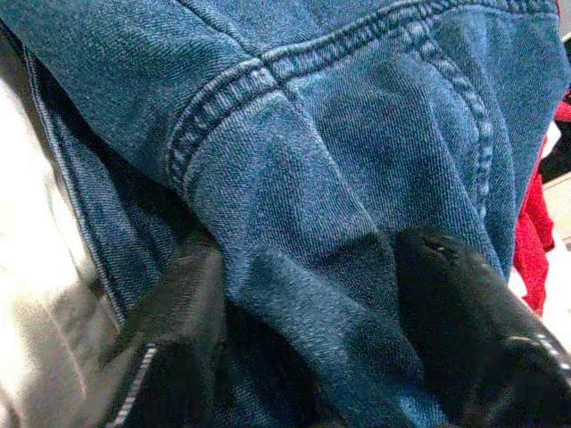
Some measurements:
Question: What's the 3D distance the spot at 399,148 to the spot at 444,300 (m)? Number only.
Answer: 0.045

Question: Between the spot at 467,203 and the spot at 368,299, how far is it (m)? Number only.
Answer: 0.038

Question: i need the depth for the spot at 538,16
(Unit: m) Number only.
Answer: 0.135

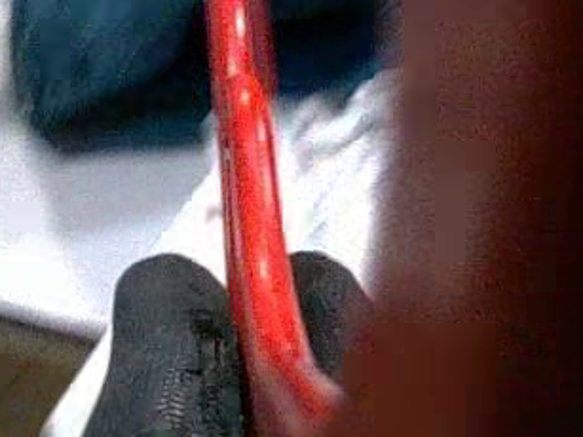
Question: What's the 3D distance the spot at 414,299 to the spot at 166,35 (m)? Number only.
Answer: 0.293

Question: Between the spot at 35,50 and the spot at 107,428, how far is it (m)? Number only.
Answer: 0.308

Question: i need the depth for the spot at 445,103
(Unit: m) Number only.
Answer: 0.060

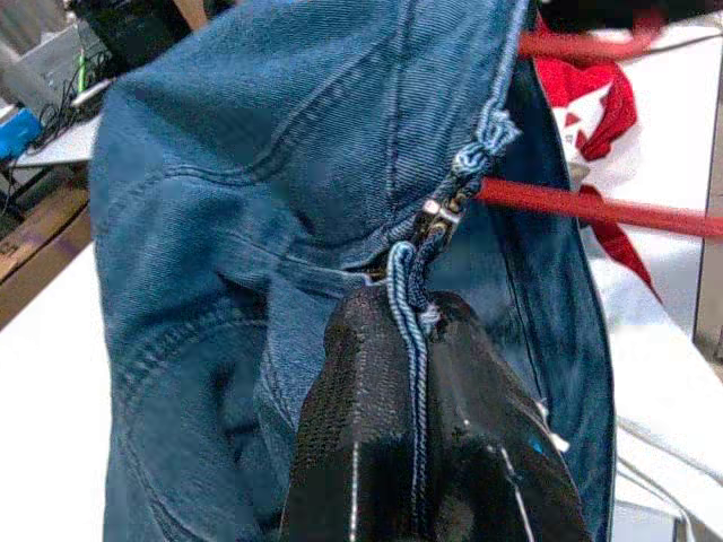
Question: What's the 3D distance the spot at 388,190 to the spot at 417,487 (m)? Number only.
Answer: 0.066

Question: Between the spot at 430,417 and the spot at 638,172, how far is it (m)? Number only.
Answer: 0.374

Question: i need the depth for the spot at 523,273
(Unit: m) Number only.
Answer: 0.135

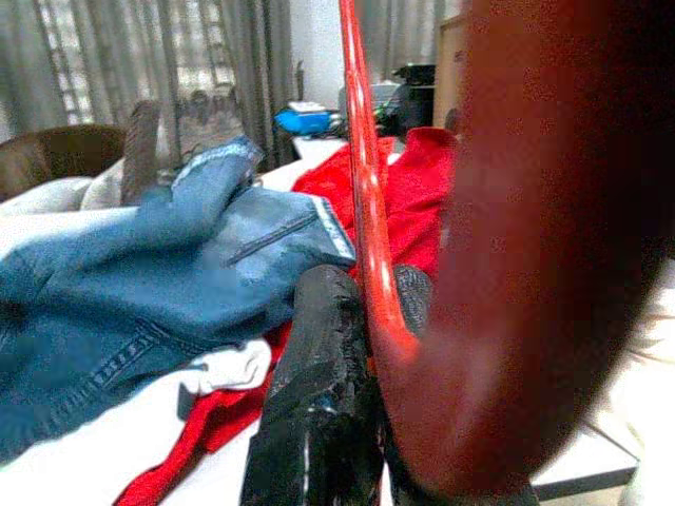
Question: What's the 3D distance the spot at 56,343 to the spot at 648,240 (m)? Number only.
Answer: 0.307

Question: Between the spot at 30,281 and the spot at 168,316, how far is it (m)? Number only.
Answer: 0.081

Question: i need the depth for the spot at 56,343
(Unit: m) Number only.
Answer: 0.264

